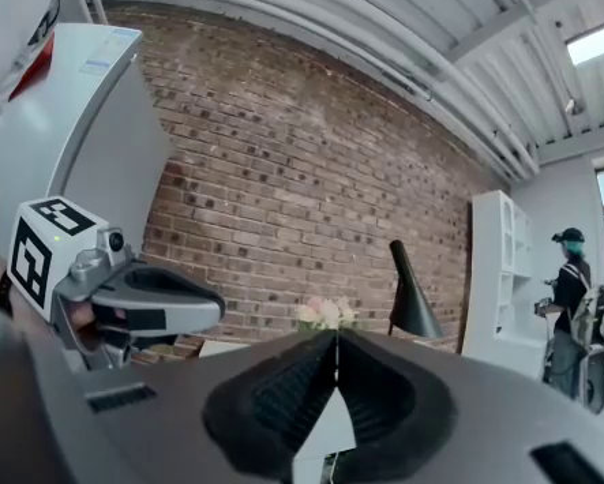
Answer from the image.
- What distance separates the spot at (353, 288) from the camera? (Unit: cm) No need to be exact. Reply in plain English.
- 108 cm from the camera.
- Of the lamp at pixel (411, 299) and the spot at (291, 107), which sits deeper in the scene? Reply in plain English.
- Looks like the spot at (291, 107).
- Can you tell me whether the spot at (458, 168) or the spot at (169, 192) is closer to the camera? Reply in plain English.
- The spot at (169, 192) is closer.
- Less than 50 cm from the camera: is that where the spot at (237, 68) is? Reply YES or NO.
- NO
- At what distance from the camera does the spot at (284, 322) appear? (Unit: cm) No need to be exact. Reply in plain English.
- I'd say 96 cm.
